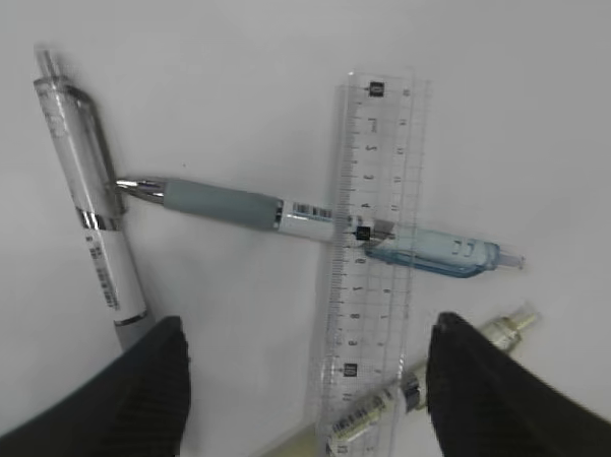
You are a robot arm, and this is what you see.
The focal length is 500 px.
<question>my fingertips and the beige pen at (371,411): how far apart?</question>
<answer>8 centimeters</answer>
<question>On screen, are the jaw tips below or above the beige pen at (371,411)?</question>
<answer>Above</answer>
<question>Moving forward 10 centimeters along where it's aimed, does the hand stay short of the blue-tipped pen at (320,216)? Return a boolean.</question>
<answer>False</answer>
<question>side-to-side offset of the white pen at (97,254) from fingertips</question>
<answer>Left 7 centimeters</answer>
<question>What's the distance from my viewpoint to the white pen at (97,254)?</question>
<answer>17 centimeters</answer>
